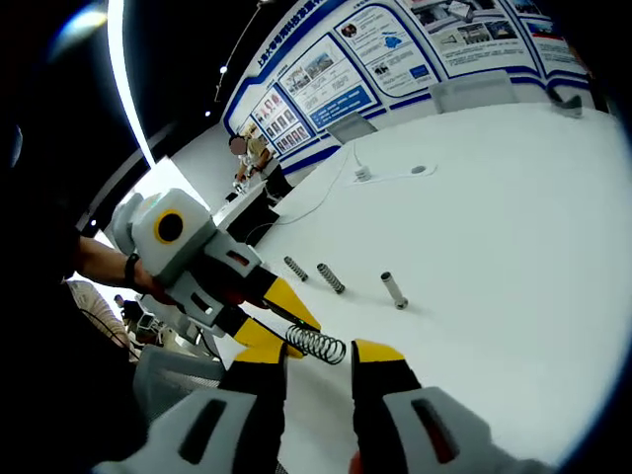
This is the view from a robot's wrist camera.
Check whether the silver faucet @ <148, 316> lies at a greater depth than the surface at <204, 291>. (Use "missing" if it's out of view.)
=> missing
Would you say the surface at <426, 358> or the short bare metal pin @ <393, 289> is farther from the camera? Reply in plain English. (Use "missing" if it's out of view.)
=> The farther one is the short bare metal pin @ <393, 289>.
